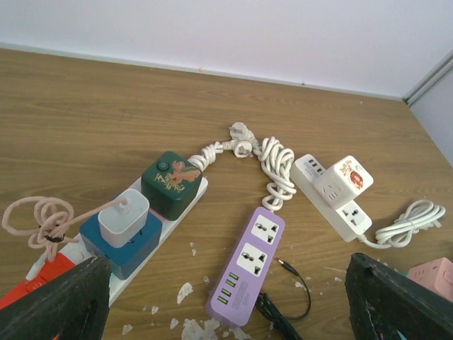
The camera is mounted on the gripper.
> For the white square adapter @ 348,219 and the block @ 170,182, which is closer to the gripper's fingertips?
the block
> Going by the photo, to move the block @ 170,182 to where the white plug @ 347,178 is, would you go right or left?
right
